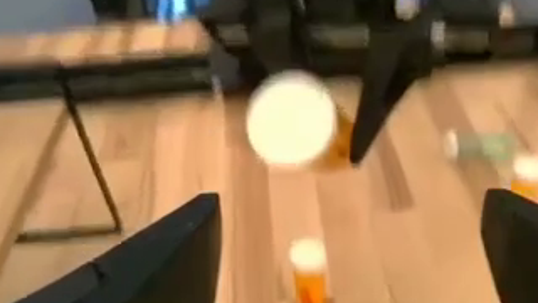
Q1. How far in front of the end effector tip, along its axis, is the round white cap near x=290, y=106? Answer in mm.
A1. 154 millimetres.

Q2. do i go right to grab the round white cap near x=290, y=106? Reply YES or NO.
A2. NO.

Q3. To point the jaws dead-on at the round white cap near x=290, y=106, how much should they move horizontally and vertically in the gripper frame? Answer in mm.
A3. 16 millimetres to the left, then 28 millimetres down.

